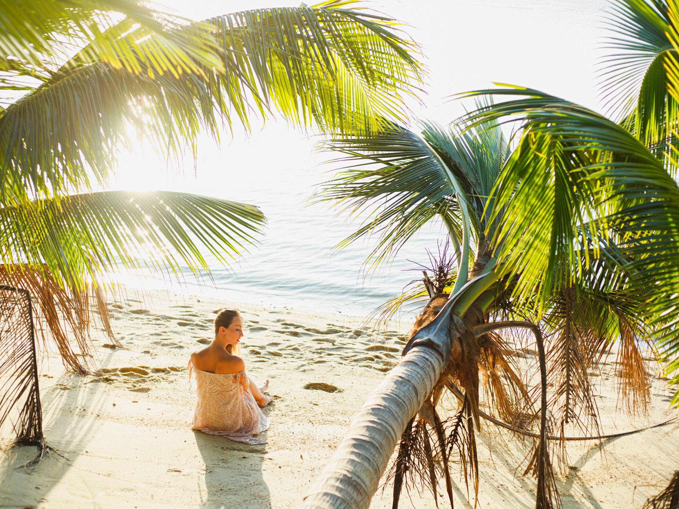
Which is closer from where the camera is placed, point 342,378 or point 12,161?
point 12,161

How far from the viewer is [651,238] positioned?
5.99 feet

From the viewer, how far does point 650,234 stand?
85.2 inches

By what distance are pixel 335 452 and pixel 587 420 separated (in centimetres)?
362

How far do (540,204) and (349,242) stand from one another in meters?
2.05

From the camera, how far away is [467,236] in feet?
9.67

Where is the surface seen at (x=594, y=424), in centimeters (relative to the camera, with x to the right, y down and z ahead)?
(239, 159, 456)

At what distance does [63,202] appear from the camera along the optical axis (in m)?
3.00

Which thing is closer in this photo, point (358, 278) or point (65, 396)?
point (65, 396)

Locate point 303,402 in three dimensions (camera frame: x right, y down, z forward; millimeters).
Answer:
(-364, 1516, 4981)

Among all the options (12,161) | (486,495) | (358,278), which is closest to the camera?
(12,161)

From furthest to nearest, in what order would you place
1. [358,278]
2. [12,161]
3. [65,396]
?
[358,278] → [65,396] → [12,161]

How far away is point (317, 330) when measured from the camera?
779 centimetres

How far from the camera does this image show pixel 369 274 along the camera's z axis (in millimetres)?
12748

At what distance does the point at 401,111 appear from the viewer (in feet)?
11.0

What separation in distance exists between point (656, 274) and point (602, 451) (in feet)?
10.5

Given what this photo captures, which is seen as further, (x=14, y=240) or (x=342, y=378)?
(x=342, y=378)

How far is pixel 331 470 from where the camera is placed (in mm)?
1801

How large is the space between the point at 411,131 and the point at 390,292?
820cm

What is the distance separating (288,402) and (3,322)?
8.58 ft

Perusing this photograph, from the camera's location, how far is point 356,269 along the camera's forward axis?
1316cm

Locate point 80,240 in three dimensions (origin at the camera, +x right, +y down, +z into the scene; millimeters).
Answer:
(-1582, -86, 2980)

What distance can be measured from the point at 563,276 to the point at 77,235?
3003mm
